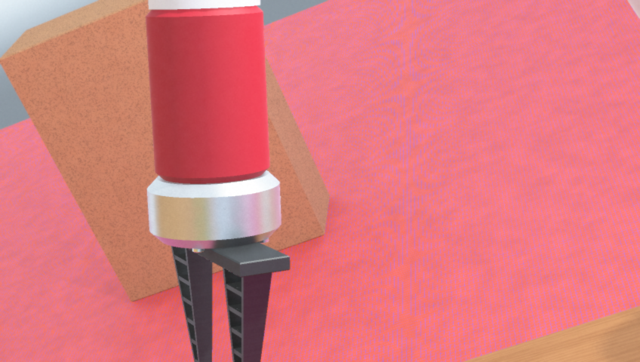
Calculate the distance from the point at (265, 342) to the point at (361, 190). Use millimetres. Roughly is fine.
Roughly 688 mm.
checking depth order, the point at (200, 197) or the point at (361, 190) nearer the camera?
The point at (200, 197).
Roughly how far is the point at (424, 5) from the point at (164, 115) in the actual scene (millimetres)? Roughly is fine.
Roughly 4239 mm.
